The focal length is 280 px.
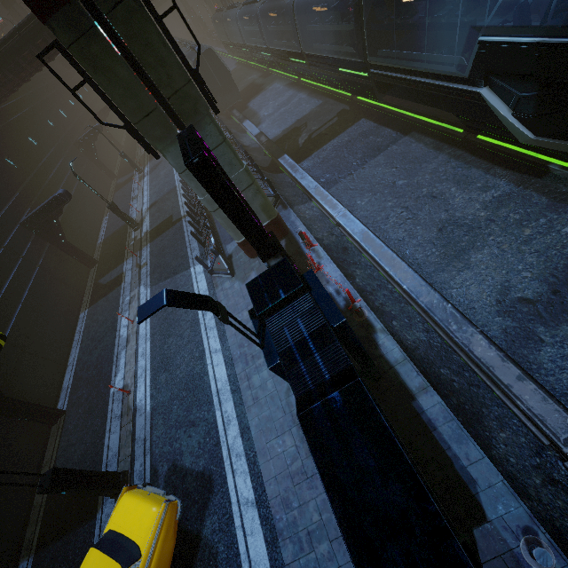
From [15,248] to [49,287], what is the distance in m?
2.75

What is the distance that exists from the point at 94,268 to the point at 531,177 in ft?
84.5

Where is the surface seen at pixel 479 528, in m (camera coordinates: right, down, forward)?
(3.68, 4.59, 5.34)

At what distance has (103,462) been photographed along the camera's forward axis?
10.4 metres

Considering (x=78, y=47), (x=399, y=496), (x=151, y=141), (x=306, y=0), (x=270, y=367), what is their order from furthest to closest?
(x=306, y=0)
(x=151, y=141)
(x=78, y=47)
(x=270, y=367)
(x=399, y=496)

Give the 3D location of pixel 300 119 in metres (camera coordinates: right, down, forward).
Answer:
(1.26, -12.64, 21.81)

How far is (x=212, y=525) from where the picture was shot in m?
7.52

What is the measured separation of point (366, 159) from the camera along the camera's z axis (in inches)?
597

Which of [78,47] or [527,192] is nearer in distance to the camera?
[78,47]

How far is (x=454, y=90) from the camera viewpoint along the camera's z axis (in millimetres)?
10375

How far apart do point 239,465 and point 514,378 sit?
7.42 metres

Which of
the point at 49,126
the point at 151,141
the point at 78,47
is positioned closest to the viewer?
the point at 78,47

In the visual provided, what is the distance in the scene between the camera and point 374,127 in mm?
16469

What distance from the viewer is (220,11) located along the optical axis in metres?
37.3

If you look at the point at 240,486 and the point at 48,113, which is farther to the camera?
the point at 48,113

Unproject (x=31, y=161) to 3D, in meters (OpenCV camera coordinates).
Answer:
(-20.62, -9.96, 23.19)

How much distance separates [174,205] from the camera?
68.8 feet

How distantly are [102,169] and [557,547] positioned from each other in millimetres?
42118

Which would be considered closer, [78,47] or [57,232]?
[78,47]

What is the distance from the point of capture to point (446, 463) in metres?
6.06

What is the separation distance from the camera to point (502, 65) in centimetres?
830

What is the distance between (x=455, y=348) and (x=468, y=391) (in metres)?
1.20

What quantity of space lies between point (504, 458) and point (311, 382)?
4970 mm
